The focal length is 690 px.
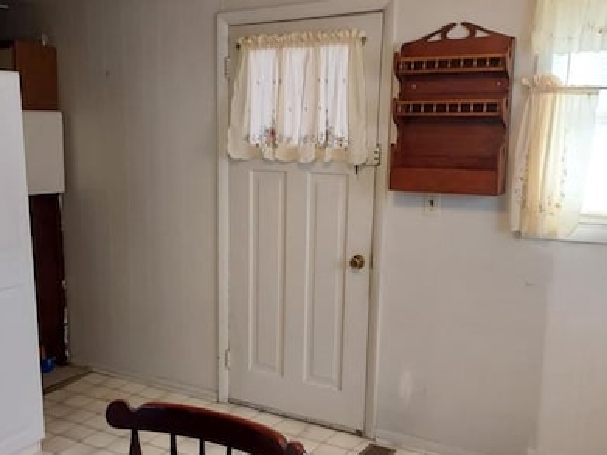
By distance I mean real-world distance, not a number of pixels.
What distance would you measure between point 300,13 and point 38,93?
1.63m

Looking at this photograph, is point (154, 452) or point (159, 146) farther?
point (159, 146)

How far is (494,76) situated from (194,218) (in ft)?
5.57

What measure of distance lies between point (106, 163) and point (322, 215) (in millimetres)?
1400

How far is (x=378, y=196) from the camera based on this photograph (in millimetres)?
3218

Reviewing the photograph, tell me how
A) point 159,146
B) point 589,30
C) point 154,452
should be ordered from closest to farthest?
point 589,30 → point 154,452 → point 159,146

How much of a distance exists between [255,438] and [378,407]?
196 cm

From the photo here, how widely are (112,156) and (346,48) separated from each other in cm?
155

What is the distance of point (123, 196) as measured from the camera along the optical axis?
3920mm

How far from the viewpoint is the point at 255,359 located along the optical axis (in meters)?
3.68

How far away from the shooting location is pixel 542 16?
2730 millimetres

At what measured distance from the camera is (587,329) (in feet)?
9.34

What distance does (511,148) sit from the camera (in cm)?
290

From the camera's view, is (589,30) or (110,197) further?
(110,197)

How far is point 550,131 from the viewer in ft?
9.05

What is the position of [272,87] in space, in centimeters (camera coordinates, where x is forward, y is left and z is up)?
(337, 16, 68)

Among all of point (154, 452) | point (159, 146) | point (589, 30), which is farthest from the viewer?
point (159, 146)

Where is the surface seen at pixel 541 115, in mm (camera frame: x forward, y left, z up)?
(2772, -912, 429)

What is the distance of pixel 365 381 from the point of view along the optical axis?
3.37m

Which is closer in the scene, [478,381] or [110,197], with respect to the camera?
[478,381]

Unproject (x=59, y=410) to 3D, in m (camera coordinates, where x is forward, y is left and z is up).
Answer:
(3.61, 1.33, -1.00)

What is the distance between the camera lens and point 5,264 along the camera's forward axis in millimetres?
2903

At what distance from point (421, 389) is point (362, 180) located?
1010mm
